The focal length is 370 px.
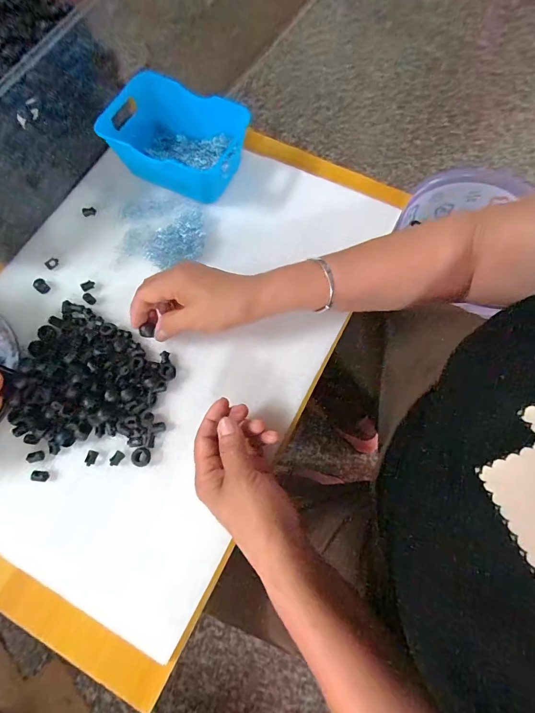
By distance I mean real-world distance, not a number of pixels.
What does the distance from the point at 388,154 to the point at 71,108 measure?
1017 millimetres

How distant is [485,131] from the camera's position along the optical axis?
3.688 ft

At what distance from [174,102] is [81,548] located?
1.573 ft

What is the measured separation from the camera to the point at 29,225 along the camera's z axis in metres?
0.435

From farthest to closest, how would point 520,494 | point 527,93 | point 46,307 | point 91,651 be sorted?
point 527,93
point 46,307
point 91,651
point 520,494

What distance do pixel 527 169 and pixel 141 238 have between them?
1193 mm

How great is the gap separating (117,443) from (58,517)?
8.2cm

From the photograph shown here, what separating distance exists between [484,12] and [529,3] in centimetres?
13.5

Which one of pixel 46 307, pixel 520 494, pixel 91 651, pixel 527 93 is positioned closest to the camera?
pixel 520 494

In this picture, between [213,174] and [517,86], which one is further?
[517,86]

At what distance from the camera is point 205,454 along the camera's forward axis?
1.059 ft

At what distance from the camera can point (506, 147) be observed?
111.1cm

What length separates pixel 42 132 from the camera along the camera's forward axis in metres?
0.393

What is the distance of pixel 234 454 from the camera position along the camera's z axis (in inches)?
12.19

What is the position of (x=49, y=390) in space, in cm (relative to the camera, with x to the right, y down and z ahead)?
(-21.3, 3.3, 36.1)

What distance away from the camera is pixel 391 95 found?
112.8cm

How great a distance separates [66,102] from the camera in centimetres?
40.0

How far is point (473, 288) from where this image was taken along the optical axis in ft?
1.110

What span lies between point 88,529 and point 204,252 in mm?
310

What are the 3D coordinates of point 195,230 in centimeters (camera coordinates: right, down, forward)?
(-8.3, -14.5, 42.7)

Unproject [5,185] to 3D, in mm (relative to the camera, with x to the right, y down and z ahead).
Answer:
(-281, -184, 398)

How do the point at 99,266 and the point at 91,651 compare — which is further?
the point at 99,266

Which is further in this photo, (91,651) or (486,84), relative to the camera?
(486,84)
